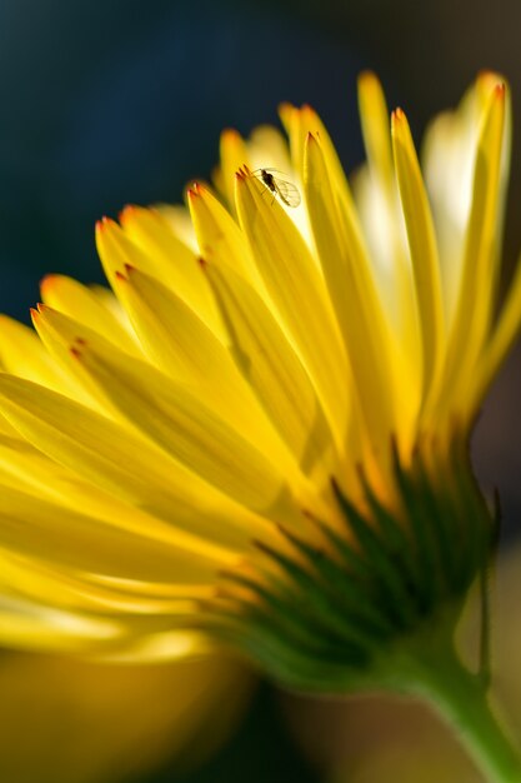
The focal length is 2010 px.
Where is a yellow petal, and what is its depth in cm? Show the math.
Pixel: (477, 259)
Endpoints: (457, 409), (500, 84)
Apparent size = sqrt((500 - 457)^2 + (409 - 84)^2) = 328 px
True size: about 1.8 cm
Distance from the camera = focal length * true size / apparent size = 2010 * 1.8 / 328 = 11.0 cm
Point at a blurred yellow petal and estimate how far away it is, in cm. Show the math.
Pixel: (420, 252)
Endpoints: (400, 109), (430, 392)
Apparent size = sqrt((430 - 400)^2 + (392 - 109)^2) = 285 px
True size: about 1.5 cm
Distance from the camera = focal length * true size / apparent size = 2010 * 1.5 / 285 = 10.6 cm
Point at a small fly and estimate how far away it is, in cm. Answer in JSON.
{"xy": [279, 186], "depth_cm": 12.3}
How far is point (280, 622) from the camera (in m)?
0.112
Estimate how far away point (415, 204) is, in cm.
10.4
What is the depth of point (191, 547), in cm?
10.8
